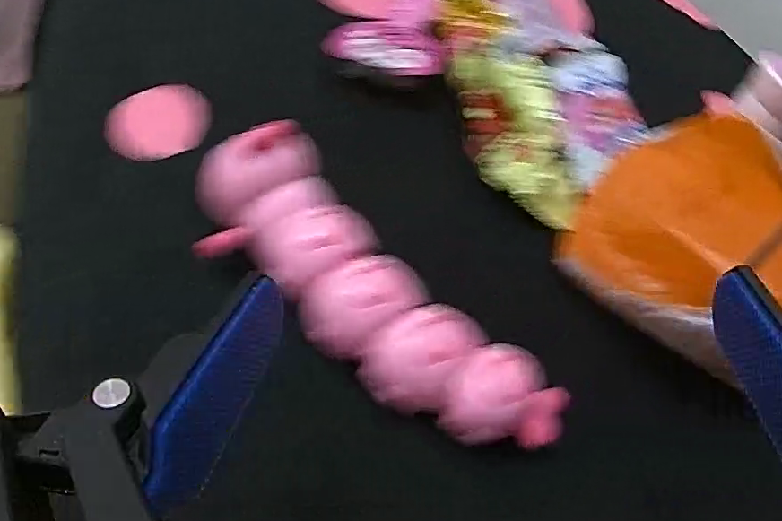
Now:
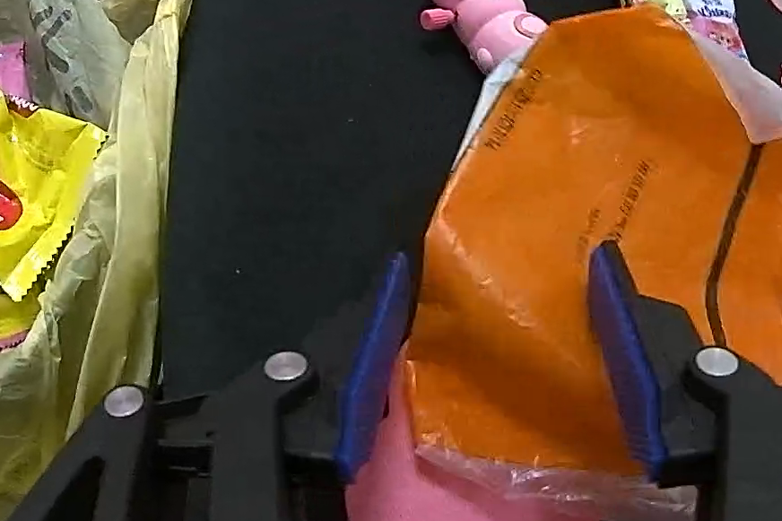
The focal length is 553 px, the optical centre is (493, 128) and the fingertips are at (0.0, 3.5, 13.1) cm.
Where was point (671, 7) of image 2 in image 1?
[531, 104]
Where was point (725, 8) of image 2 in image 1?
[603, 78]
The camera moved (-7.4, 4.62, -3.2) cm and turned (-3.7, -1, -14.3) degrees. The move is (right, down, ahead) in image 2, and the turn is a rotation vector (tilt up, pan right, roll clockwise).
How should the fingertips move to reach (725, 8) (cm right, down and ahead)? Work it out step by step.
In image 1: (603, 78)
Lens distortion: too large to triangulate
Depth ≈ 32.5 cm
Right of the camera ≈ 14.8 cm
Down from the camera ≈ -7.7 cm
Offset = (right, down, depth) - fingertips = (14.8, -7.7, 32.5) - (0.0, 3.5, 13.1) = (14.8, -11.2, 19.4) cm
Between the fingers? no
